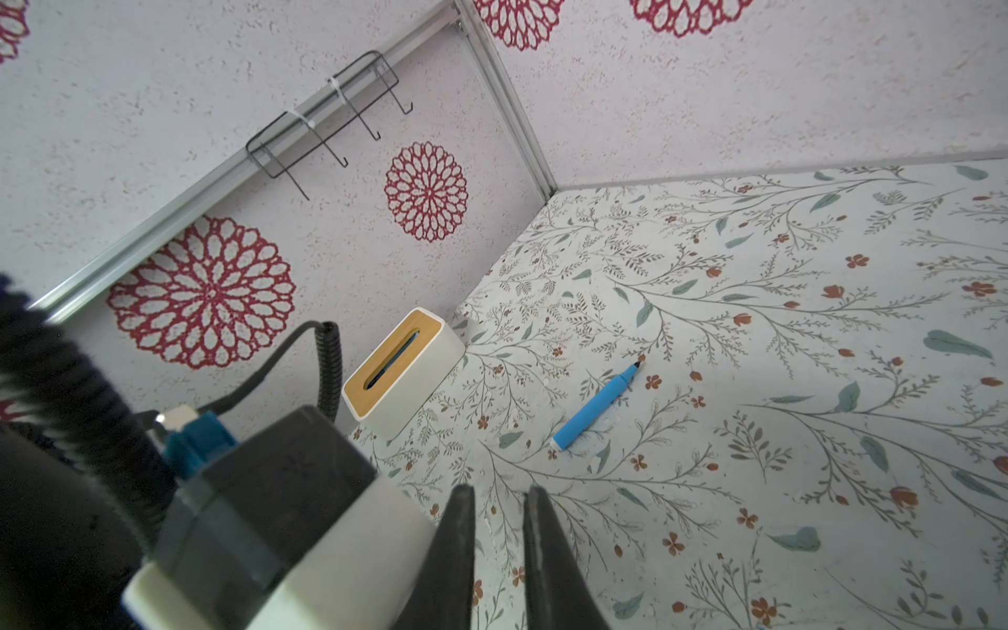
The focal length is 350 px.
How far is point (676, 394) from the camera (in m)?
0.338
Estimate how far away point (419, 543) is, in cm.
8.0
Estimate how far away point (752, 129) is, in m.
0.480
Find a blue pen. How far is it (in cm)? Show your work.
Location: (593, 410)
Opposite edges: (554, 447), (639, 365)
Size in the image = sqrt((639 - 554)**2 + (447 - 365)**2) = 118 px
Physical size ~ 12.0 cm
Depth = focal length * physical size / size in the image = 350 * 12.0 / 118 = 35.6 cm
